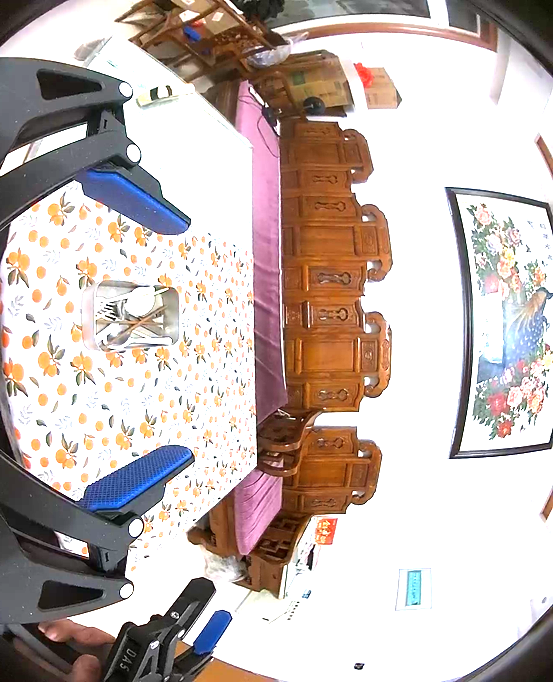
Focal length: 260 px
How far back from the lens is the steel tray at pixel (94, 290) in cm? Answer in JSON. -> {"value_cm": 35.3}
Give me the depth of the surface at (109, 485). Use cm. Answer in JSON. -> {"value_cm": 7.1}
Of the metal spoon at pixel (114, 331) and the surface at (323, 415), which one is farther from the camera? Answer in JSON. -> {"value": "surface at (323, 415)"}
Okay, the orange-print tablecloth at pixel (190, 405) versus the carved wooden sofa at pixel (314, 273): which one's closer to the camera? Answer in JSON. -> {"value": "orange-print tablecloth"}
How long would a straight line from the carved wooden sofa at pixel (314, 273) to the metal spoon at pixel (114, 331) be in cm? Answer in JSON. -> {"value_cm": 131.2}
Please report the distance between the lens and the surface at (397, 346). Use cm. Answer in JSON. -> {"value_cm": 145.1}
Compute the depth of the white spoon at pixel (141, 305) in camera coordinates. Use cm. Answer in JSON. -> {"value_cm": 48.1}
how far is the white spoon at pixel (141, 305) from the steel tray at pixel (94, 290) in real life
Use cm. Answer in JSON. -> {"value_cm": 13.1}
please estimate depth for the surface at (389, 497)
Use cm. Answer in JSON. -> {"value_cm": 145.4}
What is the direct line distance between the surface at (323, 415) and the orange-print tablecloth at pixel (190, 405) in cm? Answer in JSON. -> {"value_cm": 118.7}
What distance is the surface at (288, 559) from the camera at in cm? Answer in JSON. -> {"value_cm": 108.3}
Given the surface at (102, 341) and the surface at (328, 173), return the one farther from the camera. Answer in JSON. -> {"value": "surface at (328, 173)"}
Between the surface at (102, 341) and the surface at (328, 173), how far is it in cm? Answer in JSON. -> {"value_cm": 173.1}
